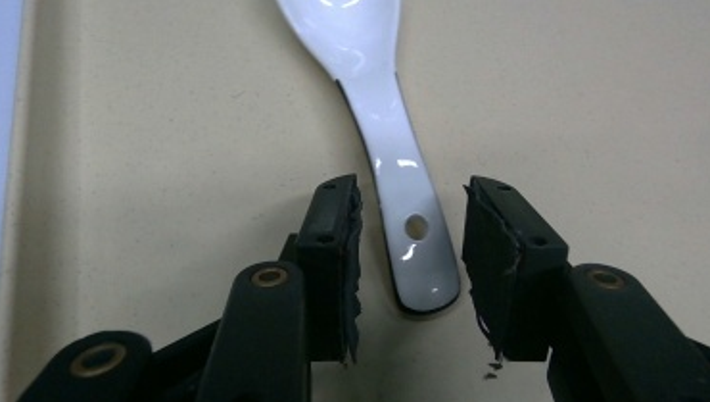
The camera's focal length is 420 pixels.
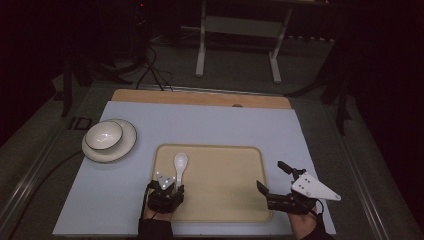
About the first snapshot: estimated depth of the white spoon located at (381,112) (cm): 13
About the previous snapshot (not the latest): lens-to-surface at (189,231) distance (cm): 11
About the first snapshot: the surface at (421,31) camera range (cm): 15
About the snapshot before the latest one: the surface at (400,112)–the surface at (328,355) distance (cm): 8
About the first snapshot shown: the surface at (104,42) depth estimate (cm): 13
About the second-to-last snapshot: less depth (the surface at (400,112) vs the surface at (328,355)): surface at (328,355)
